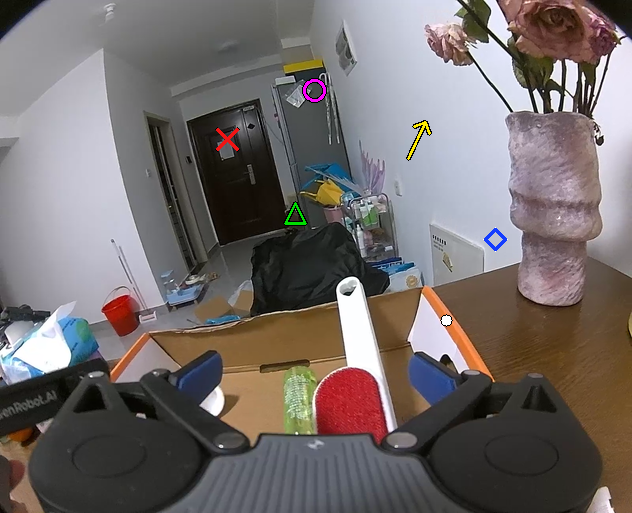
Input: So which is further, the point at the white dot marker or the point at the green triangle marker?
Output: The point at the green triangle marker.
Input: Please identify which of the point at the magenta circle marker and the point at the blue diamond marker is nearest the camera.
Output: The point at the blue diamond marker.
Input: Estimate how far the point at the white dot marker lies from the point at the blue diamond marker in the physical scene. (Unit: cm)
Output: 77 cm.
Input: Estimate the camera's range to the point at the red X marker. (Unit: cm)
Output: 390 cm.
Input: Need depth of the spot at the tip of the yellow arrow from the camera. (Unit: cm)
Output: 102 cm.
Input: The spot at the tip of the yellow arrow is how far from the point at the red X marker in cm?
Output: 372 cm.
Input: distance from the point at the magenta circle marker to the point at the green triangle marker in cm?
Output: 193 cm.
